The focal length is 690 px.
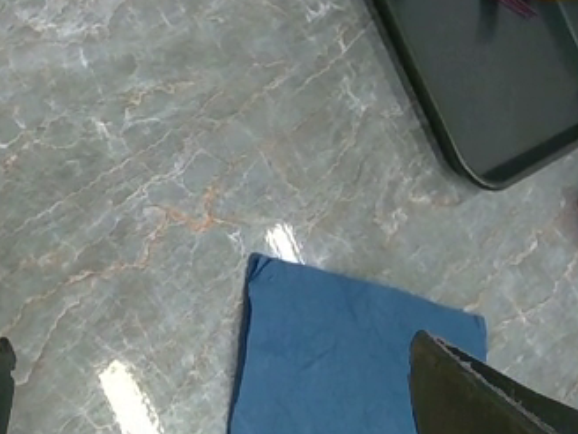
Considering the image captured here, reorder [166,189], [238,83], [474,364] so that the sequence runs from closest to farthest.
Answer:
1. [474,364]
2. [166,189]
3. [238,83]

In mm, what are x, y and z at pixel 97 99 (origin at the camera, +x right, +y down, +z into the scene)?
(-110, -67, 392)

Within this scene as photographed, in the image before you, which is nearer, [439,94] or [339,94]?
[339,94]

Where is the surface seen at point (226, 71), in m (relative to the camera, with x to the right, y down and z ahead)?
(-0.041, -0.092, 0.445)

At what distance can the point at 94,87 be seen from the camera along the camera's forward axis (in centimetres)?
39.3

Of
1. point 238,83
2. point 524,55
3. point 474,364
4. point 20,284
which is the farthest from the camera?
point 524,55

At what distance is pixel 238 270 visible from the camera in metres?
0.416

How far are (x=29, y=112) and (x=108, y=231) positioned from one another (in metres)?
0.078

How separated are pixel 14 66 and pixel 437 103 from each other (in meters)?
0.291

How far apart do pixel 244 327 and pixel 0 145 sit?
171 millimetres

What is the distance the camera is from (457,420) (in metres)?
0.121

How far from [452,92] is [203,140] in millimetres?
221

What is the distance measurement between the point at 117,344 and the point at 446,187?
0.277 meters

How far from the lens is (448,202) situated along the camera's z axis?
522 millimetres

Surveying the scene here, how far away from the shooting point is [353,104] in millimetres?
495

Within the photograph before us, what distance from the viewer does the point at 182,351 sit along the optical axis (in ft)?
1.259

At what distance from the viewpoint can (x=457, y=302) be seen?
50.3 cm

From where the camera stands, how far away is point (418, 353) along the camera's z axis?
0.477 ft

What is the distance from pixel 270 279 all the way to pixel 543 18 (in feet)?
1.226

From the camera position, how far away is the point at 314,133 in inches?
18.52

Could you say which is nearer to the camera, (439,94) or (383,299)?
(383,299)

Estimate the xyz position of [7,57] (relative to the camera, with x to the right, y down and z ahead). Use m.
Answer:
(-0.154, -0.087, 0.370)

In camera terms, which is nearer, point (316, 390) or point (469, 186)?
point (316, 390)
